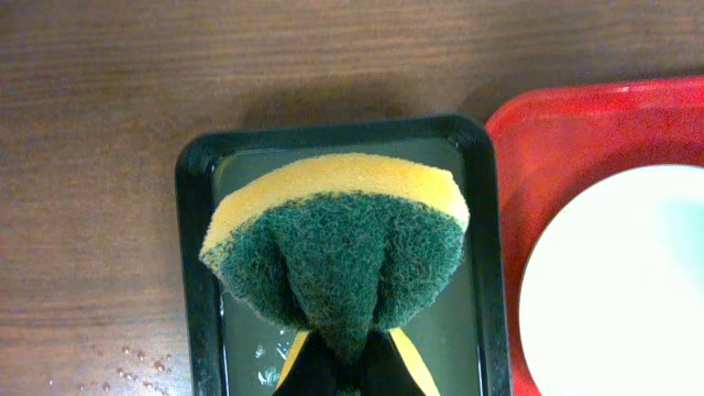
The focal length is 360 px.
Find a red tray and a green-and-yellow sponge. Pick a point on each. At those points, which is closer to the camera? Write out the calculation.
Red tray: at (573, 133), depth ≈ 24.6 cm
Green-and-yellow sponge: at (336, 235), depth ≈ 6.8 cm
Comparison: 6.8 < 24.6
Closer: green-and-yellow sponge
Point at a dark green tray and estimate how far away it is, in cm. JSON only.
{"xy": [455, 331], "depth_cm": 24.3}
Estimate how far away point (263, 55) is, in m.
0.255
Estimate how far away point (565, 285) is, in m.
0.239
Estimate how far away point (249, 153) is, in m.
0.247
